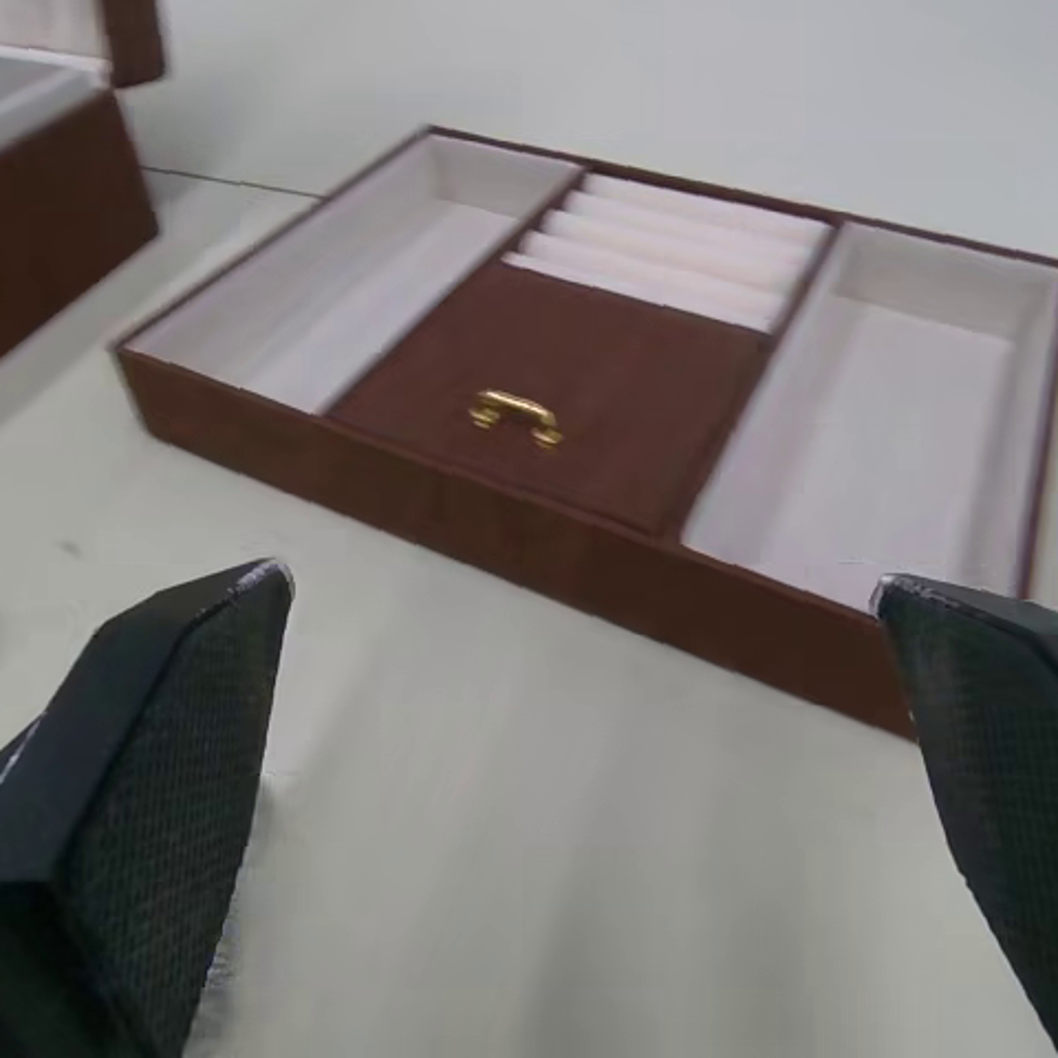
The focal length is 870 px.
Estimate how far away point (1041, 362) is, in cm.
23.2
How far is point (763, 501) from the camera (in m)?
0.218
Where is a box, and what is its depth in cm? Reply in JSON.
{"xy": [691, 408], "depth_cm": 20.7}
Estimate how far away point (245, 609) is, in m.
0.088
